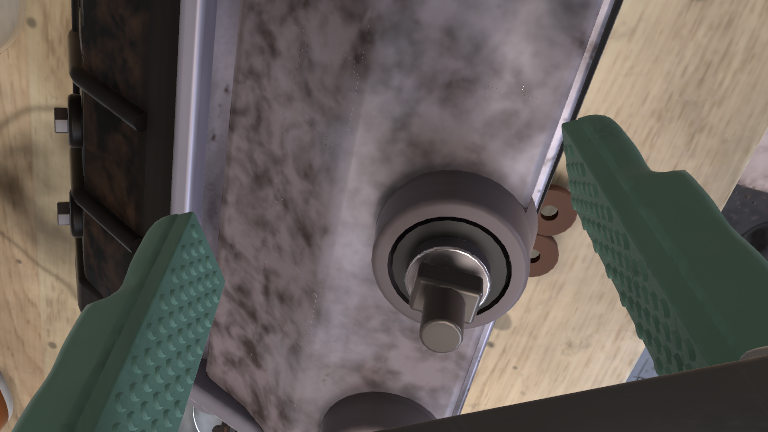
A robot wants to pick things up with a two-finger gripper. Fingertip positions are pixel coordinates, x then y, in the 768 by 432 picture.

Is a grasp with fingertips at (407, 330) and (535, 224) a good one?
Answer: Yes

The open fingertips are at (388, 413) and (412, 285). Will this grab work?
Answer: No

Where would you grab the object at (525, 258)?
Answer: [[418, 339], [490, 174]]

